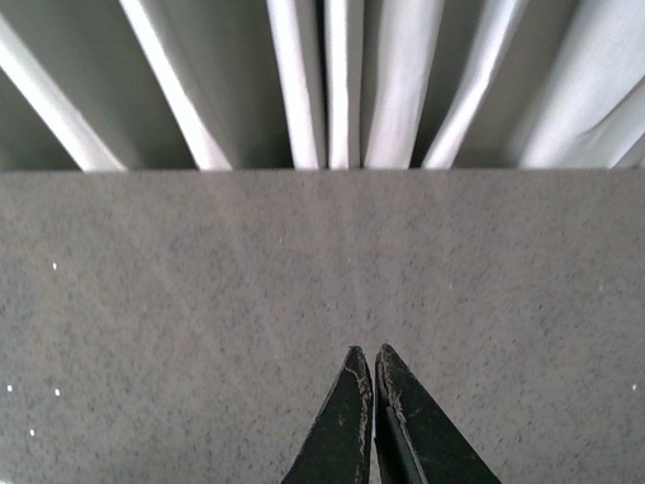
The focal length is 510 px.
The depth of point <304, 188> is 19 inches.
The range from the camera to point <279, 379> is 15 inches.
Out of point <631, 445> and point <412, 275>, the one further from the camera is point <412, 275>.
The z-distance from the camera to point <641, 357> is 15 inches.
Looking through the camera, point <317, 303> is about 17 inches away.
